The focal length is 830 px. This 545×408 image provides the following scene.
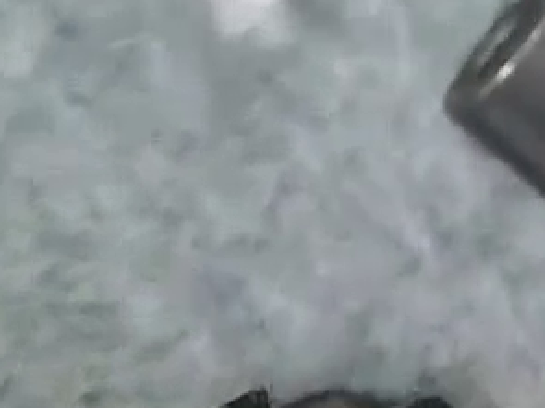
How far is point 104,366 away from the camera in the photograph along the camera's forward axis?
126 millimetres

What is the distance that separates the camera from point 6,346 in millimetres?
128

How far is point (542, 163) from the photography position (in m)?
0.099

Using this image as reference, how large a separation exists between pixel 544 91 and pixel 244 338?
2.12 inches

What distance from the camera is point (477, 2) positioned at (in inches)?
3.87

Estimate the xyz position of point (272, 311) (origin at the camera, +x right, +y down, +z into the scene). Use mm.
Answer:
(0, 15, 118)

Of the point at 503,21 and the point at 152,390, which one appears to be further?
the point at 152,390

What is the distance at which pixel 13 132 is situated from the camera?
116 millimetres

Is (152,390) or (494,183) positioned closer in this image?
(494,183)

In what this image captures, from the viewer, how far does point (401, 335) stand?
4.53 inches

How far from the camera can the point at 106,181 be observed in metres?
0.116

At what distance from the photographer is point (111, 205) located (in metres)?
0.117

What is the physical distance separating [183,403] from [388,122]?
2.10 inches

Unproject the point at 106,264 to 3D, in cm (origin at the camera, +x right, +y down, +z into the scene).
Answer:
(-2.3, 0.9, 12.0)

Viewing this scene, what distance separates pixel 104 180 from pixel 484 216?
0.051 m

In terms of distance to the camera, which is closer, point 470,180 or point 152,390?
point 470,180

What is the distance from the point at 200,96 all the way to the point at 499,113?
0.125ft

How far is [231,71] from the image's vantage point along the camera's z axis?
4.23 inches

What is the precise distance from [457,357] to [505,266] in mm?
15

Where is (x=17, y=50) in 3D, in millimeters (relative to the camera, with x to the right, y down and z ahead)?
(-32, -19, 113)
